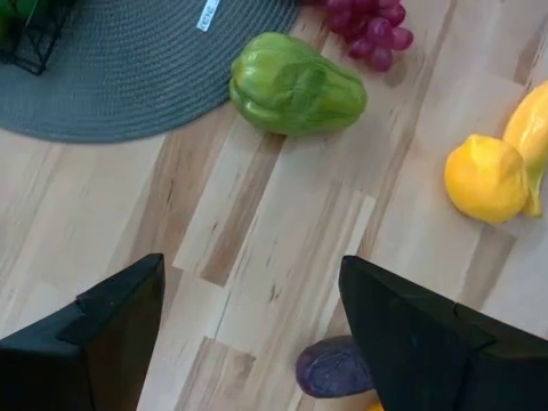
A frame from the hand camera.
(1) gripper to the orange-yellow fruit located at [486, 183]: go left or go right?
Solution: right
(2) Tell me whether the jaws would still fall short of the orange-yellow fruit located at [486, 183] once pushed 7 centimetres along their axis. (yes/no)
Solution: Yes.
